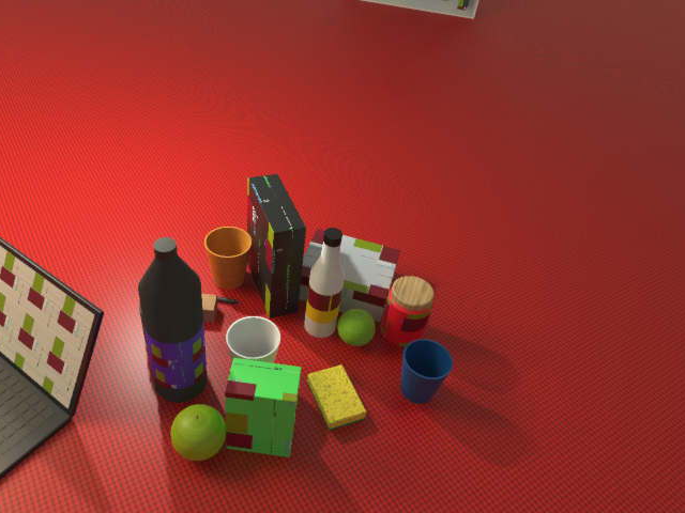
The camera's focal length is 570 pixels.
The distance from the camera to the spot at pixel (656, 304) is 4 feet.
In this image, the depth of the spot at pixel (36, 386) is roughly 3 feet.
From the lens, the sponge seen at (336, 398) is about 3 feet away.
